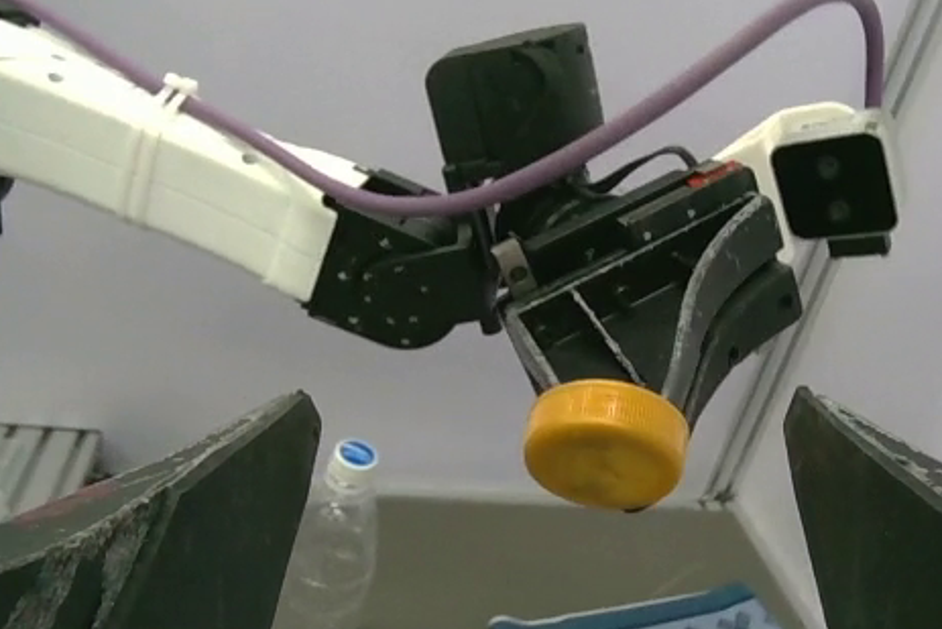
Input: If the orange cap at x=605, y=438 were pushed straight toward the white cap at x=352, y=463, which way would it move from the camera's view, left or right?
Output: Left
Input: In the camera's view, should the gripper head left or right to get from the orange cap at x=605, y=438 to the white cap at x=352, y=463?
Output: Left
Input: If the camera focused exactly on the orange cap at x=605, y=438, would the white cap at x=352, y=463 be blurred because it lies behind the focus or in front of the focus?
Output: Behind the focus
